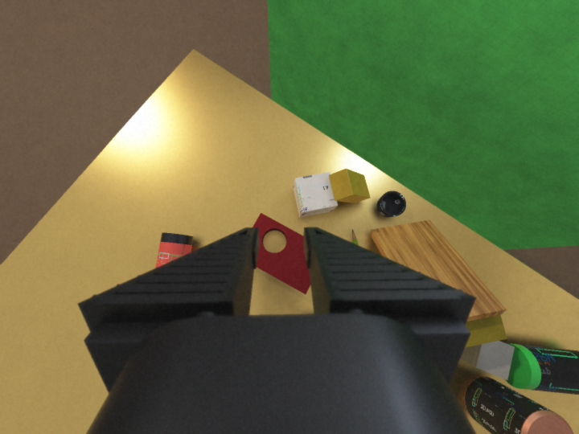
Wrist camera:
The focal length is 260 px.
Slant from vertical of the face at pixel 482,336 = 90 degrees
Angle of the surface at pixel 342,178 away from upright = 50 degrees
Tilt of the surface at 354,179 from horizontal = 49 degrees
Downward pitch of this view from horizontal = 80 degrees
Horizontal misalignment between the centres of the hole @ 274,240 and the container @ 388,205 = 22.3 centimetres
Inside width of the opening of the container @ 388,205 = 4.1 centimetres
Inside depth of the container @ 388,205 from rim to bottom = 1.9 centimetres
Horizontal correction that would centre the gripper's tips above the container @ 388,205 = 22.6 centimetres
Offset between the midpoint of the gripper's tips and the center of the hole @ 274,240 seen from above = 2.5 centimetres
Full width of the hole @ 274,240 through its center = 4.2 centimetres
